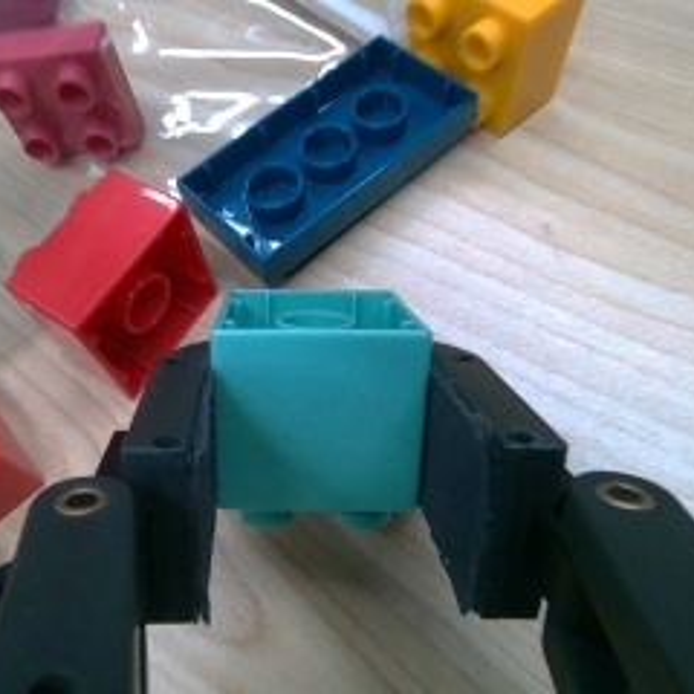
Q: teleop here, will the teal block fit between the pads at 0.06 metres open? Return JSON.
A: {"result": true}
